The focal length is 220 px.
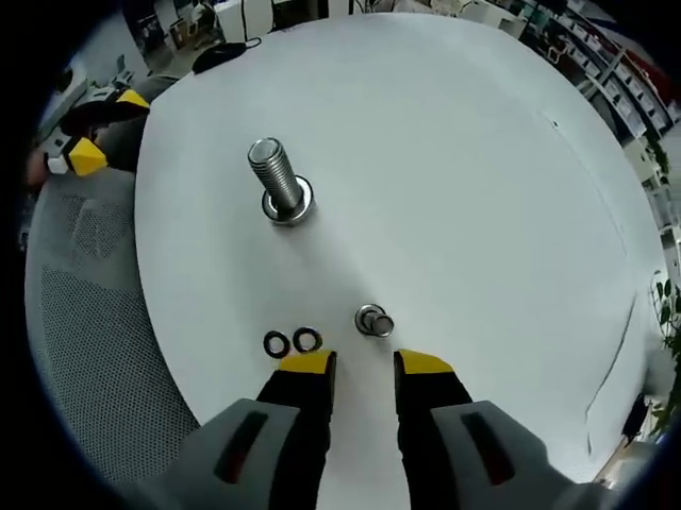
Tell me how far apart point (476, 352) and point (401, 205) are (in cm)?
12.5

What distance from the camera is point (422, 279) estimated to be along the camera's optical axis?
15.0cm

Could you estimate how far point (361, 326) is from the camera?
0.456ft

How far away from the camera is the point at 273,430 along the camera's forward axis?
49 millimetres

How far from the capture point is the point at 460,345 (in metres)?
0.14

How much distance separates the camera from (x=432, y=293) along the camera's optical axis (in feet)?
0.48

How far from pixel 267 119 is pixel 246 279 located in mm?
162

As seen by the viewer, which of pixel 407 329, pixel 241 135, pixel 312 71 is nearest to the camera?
pixel 407 329

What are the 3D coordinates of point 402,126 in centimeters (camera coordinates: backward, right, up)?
(-18.5, 4.6, 12.0)

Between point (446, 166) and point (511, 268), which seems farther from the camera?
point (446, 166)

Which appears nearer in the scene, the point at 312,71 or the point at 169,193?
the point at 169,193

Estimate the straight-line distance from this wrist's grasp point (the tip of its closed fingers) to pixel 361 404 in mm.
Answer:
48

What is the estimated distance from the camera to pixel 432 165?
6.87 inches

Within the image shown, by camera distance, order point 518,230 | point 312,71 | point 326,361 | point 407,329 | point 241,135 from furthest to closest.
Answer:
point 312,71, point 241,135, point 518,230, point 407,329, point 326,361

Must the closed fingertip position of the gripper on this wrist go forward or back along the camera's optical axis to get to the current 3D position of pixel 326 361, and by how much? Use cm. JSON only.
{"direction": "back", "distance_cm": 3.0}

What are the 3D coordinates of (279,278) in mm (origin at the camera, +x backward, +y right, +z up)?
(-149, -52, -18)

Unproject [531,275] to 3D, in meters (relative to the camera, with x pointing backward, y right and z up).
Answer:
(-0.152, 0.155, -0.020)

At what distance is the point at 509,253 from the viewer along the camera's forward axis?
0.16 m

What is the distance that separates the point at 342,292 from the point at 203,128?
248 millimetres

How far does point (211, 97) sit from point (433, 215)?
327 mm

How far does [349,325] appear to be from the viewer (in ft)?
0.47

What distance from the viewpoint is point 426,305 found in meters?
0.15

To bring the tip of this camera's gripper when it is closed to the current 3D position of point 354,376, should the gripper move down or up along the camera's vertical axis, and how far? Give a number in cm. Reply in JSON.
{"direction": "down", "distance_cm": 2.6}

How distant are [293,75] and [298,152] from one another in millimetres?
147

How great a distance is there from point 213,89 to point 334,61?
18.3 centimetres

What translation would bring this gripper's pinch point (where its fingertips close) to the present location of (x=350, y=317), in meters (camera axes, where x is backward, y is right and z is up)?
(-0.016, -0.014, 0.013)
